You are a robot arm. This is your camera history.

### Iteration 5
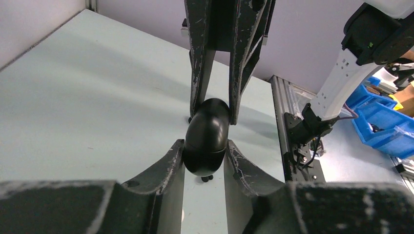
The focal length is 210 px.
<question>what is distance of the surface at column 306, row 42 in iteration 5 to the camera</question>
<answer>29.9 inches.</answer>

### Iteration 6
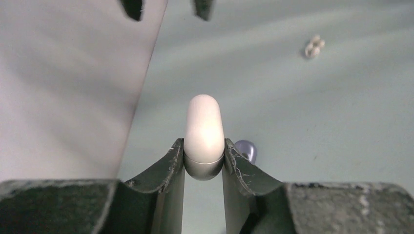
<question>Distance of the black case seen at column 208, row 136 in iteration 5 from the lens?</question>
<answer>4.8 inches.</answer>
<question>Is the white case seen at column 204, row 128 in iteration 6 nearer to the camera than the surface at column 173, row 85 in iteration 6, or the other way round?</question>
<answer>The white case seen at column 204, row 128 in iteration 6.</answer>
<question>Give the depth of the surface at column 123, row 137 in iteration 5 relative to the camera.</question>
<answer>18.0 inches.</answer>
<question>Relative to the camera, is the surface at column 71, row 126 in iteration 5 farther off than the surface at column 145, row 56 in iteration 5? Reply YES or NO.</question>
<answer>NO.</answer>
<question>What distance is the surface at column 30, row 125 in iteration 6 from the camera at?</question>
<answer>15.7 inches.</answer>
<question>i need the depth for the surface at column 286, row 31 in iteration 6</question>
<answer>17.9 inches.</answer>
